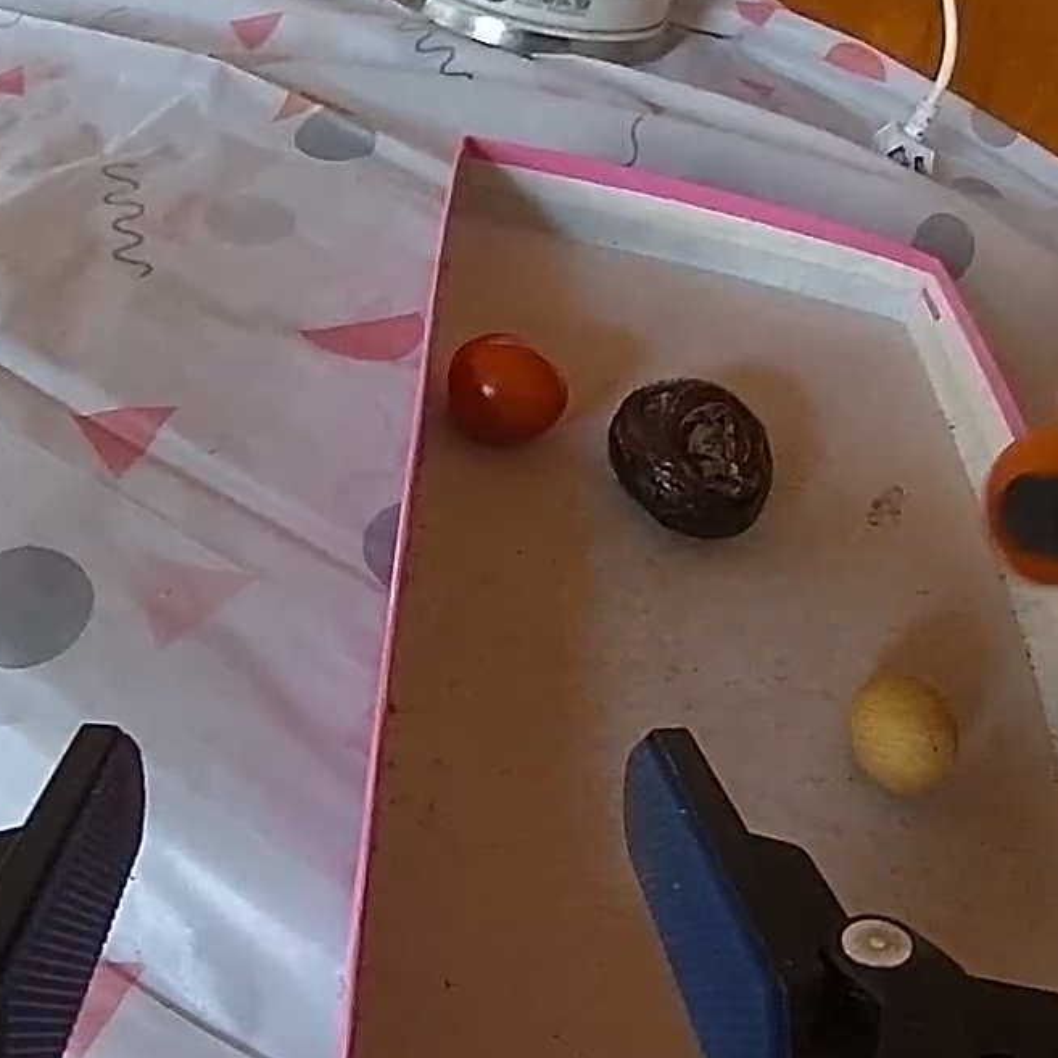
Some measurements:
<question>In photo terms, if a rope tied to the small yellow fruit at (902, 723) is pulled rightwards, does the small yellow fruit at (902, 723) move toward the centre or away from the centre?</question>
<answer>away from the centre</answer>
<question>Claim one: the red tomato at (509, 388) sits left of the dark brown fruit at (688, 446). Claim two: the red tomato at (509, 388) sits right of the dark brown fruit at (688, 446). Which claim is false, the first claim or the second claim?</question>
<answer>the second claim</answer>
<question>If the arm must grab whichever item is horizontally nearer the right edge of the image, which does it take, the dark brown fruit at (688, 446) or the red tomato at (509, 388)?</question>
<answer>the dark brown fruit</answer>
